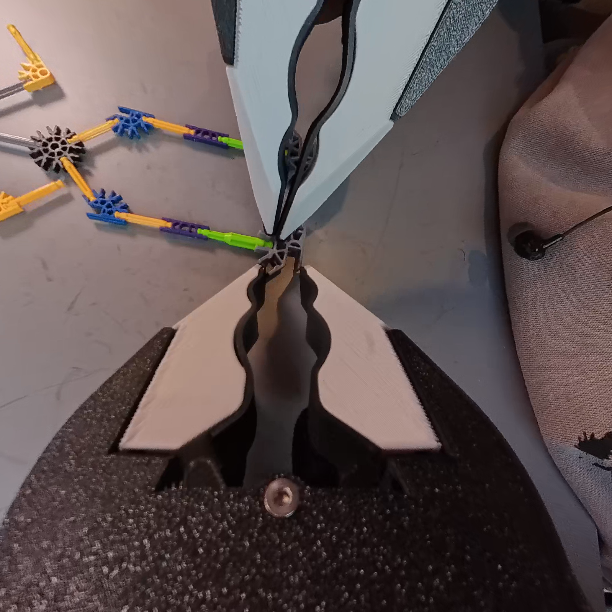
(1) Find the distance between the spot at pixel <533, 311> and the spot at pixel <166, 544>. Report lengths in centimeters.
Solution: 18.1cm.
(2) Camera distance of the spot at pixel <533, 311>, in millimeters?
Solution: 163mm.
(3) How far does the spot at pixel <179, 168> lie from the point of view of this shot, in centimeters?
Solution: 15.4cm.
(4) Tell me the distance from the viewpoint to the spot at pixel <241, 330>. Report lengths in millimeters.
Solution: 95mm.
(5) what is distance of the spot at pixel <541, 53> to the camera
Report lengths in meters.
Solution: 0.229m.
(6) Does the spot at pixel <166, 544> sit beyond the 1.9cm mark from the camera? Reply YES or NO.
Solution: YES.
